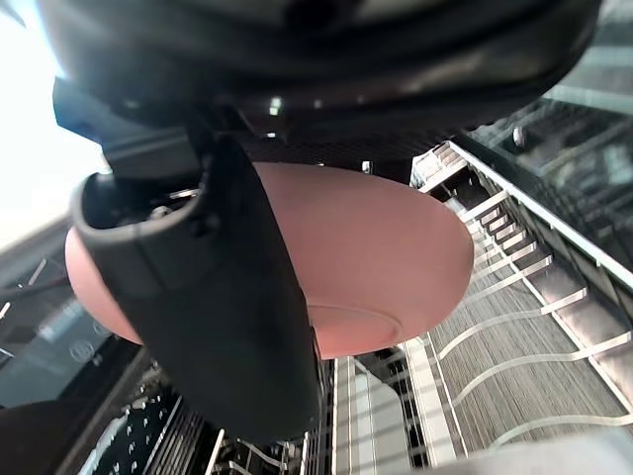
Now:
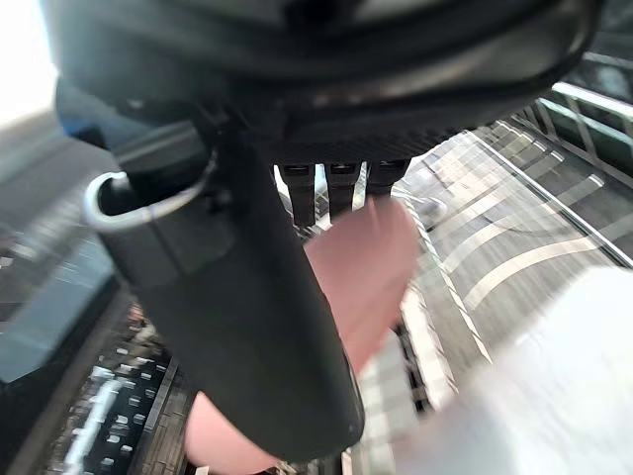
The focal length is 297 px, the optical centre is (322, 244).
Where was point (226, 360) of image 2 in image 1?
on the gripper
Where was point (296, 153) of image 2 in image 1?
on the gripper
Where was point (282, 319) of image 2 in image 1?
on the gripper
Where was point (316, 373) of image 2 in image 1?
on the gripper
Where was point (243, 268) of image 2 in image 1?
on the gripper
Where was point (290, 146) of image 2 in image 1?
on the gripper
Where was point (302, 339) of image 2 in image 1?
on the gripper
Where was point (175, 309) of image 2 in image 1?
on the gripper
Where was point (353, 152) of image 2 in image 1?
on the gripper
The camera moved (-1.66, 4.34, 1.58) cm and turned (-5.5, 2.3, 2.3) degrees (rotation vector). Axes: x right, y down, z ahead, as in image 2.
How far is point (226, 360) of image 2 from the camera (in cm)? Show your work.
In image 1: it moves with the camera, so can't triangulate
Estimated depth ≈ 6.1 cm
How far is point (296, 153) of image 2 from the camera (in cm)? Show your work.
In image 1: it moves with the camera, so can't triangulate
Estimated depth ≈ 7.0 cm
